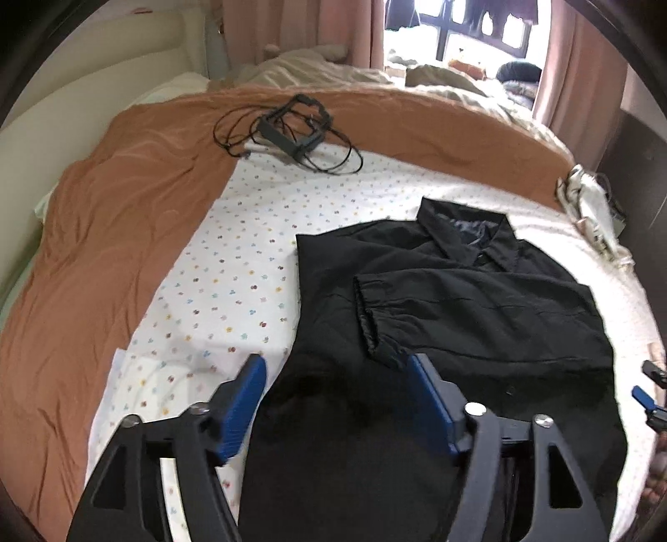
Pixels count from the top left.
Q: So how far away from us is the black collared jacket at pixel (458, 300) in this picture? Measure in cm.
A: Somewhere near 27.3 cm.
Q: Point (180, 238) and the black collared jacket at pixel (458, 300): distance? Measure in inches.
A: About 15.8 in, straight-line.
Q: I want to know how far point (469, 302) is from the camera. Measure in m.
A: Its depth is about 0.272 m.
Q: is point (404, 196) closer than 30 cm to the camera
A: no
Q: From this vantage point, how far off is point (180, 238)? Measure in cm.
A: It's 34.2 cm away.
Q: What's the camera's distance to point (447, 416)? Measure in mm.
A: 68 mm, roughly.
